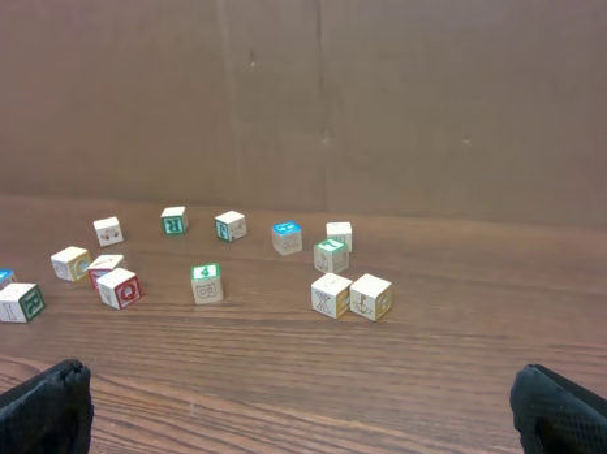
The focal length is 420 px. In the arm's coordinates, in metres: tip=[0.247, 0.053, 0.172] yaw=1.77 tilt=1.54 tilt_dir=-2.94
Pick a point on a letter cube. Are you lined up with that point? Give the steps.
Letter cube: at (18, 301)
Where the gripper would land if it went straight down: below the picture
Gap right in the picture ≈ -0.304 m
Gap up in the picture ≈ 0.274 m
Picture right, in the arm's axes = (cos(yaw), sin(yaw)) = (cos(1.77), sin(1.77)) = (-0.198, 0.980)
Picture up, in the arm's axes = (-sin(yaw), cos(yaw)) = (-0.980, -0.198)
Move = gap right × picture right + gap up × picture up = -0.304 × (-0.198, 0.980) + 0.274 × (-0.980, -0.198) = (-0.208, -0.352) m
Goal = tip + move = (0.247, 0.053) + (-0.208, -0.352) = (0.039, -0.299) m
Distance to move = √((-0.208)² + (-0.352)²) = 0.409 m
Lined up (within 0.02 m)? 0.409 ≥ 0.02, so no
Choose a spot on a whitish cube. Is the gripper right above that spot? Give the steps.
Whitish cube: at (331, 286)
Where the gripper would land if it went straight down: below the picture
Gap right in the picture ≈ 0.009 m
Gap up in the picture ≈ 0.274 m
Picture right, in the arm's axes = (cos(yaw), sin(yaw)) = (cos(1.77), sin(1.77)) = (-0.198, 0.980)
Picture up, in the arm's axes = (-sin(yaw), cos(yaw)) = (-0.980, -0.198)
Move = gap right × picture right + gap up × picture up = 0.009 × (-0.198, 0.980) + 0.274 × (-0.980, -0.198) = (-0.270, -0.045) m
Goal = tip + move = (0.247, 0.053) + (-0.270, -0.045) = (-0.023, 0.008) m
Distance to move = √((-0.270)² + (-0.045)²) = 0.274 m
Lined up (within 0.02 m)? 0.274 ≥ 0.02, so no
